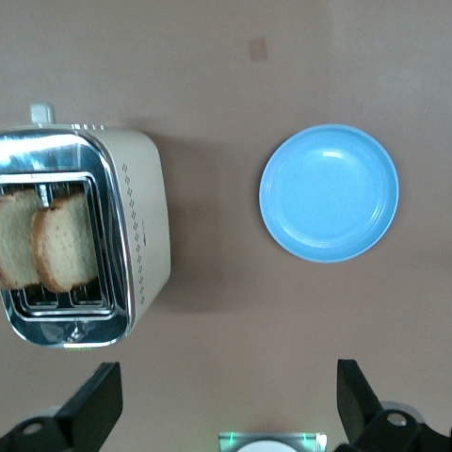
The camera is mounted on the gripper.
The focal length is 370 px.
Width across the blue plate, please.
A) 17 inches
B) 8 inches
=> B
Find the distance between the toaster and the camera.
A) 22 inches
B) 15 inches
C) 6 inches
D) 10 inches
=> B
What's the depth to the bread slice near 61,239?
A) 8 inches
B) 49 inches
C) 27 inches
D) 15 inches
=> D
